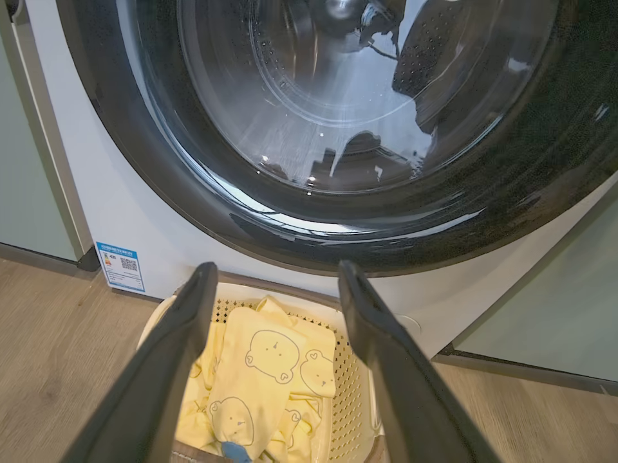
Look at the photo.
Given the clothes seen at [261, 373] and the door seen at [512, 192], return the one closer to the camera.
The door
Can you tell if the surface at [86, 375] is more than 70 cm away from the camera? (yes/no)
No
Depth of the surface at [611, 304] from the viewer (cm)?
43.5 cm
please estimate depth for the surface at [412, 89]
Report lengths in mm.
297 mm
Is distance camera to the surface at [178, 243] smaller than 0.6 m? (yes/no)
Yes
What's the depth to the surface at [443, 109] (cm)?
30.1 cm
